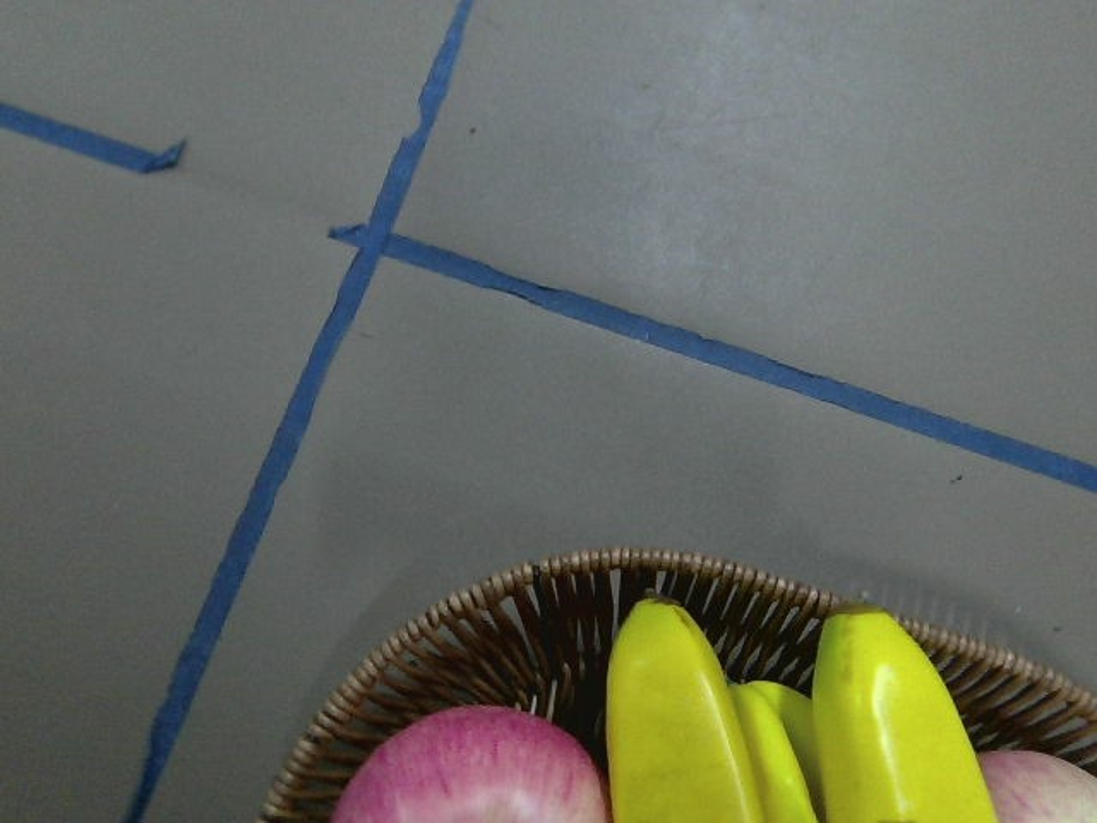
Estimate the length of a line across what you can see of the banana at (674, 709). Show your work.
Actual size ≈ 3.3 cm
Opposite edges: (607, 709), (734, 709)
Size in the image = 734 - 607 = 127 px
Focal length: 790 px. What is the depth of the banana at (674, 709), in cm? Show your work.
Distance = focal length · actual size / size in the image = 790 · 3.3 / 127 = 20.5 cm
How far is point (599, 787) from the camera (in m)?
0.210
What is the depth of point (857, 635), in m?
0.214
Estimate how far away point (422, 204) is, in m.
0.310
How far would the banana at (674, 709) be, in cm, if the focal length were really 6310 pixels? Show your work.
Distance = focal length · actual size / size in the image = 6310 · 3.3 / 127 = 164.0 cm
